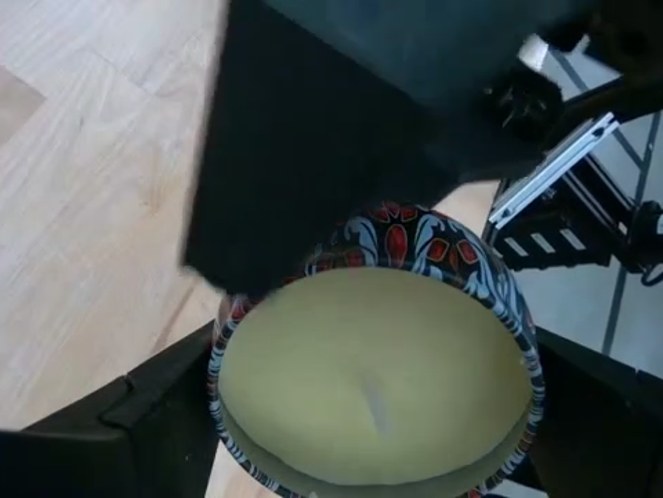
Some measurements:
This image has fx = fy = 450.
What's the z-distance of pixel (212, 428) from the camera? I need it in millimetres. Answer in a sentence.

Relative to the camera, pixel (212, 428) sits at a depth of 88 mm.

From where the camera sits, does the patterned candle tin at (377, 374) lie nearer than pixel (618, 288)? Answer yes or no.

Yes.

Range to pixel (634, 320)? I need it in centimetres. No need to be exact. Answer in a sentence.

From the viewpoint of this photo, pixel (634, 320) is 219 cm away.

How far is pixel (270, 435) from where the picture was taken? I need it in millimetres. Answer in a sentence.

In camera coordinates, pixel (270, 435) has a depth of 90 mm.

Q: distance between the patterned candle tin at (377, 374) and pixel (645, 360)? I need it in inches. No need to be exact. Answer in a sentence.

The patterned candle tin at (377, 374) and pixel (645, 360) sit about 105 in from each other.

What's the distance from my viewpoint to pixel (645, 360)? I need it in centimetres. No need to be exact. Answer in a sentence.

The depth of pixel (645, 360) is 220 cm.

